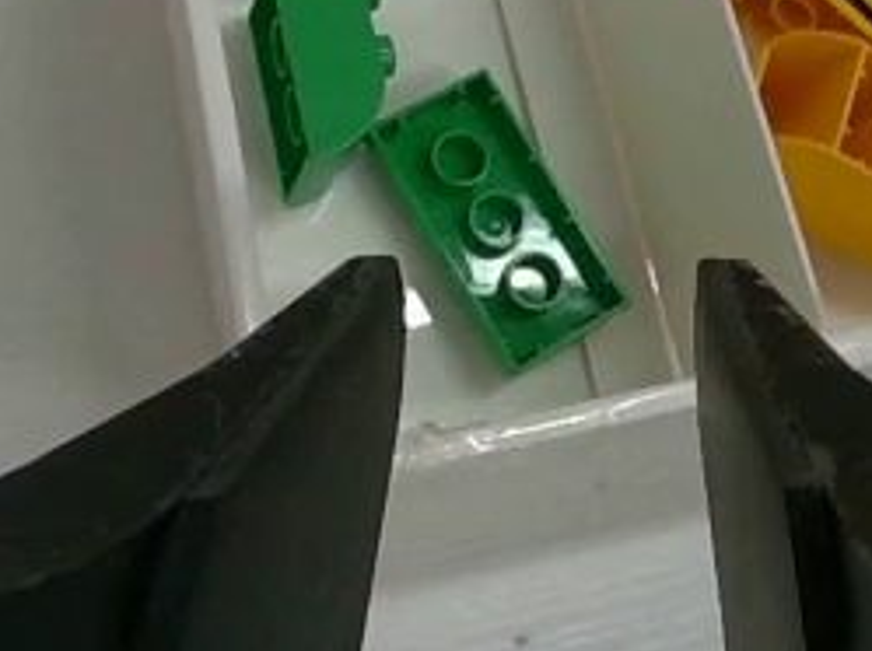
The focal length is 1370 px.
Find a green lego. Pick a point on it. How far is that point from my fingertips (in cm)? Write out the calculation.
Where the fingertips would meet: at (566, 288), depth ≈ 14.9 cm
Green lego: at (467, 173), depth ≈ 30.9 cm
Ahead = object depth - fingertip depth = 30.9 - 14.9 = 16.0 cm
Right of the fingertips ≈ -2.9 cm
Down from the fingertips ≈ -0.9 cm
Total distance = sqrt(ahead^2 + right^2 + down^2) = sqrt(16.0^2 + (-2.9)^2 + (-0.9)^2) = 16.3 cm
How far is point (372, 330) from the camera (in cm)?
13.0
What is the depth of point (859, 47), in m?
0.315
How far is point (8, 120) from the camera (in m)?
0.285
